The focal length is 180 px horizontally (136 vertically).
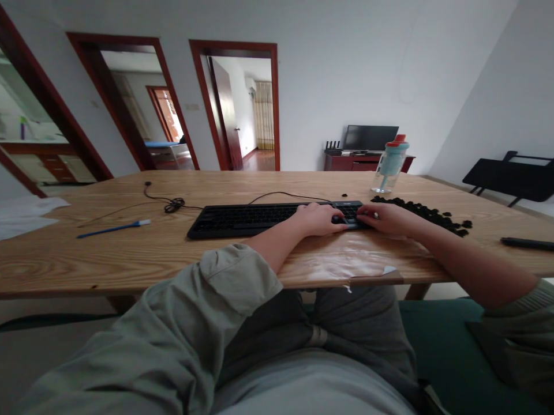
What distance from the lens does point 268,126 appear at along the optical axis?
19.719ft

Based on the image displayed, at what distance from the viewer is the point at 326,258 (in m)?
0.309

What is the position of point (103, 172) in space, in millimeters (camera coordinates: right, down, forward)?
(-2077, -573, 2404)

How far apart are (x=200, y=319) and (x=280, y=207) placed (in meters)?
0.326

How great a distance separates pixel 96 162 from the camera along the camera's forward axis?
2.338m

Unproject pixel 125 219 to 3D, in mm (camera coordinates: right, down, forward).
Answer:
(-357, 36, 468)

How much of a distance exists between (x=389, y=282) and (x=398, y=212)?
0.161 m

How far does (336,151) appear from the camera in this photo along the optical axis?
235.1 centimetres

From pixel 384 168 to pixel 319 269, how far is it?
1.634 ft

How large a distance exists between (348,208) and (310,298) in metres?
0.414

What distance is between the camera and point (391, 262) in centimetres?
29.1

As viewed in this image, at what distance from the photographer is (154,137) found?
565.5 centimetres

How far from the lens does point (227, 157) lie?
2856 mm

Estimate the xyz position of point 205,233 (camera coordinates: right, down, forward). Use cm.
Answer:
(-14.3, 7.1, 38.8)

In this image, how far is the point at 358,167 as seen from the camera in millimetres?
2292

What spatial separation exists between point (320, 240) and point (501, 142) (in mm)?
2784

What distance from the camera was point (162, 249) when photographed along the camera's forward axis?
359 millimetres
